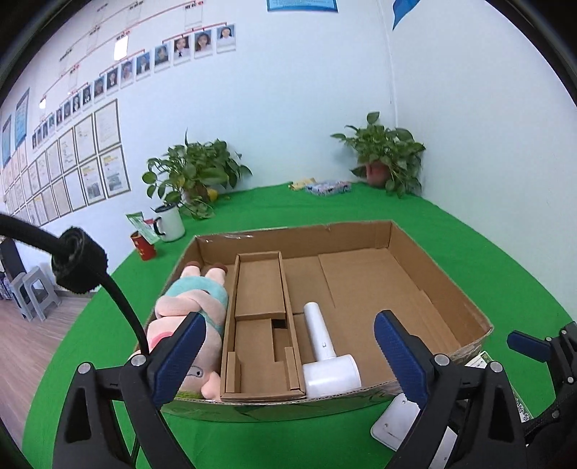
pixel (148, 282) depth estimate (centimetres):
47.2
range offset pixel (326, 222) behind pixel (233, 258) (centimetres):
20.8
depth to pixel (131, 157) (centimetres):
105.4
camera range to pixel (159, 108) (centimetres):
93.3
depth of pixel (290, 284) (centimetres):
42.5
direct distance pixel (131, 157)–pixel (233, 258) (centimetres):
120.3
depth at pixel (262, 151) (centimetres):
112.7
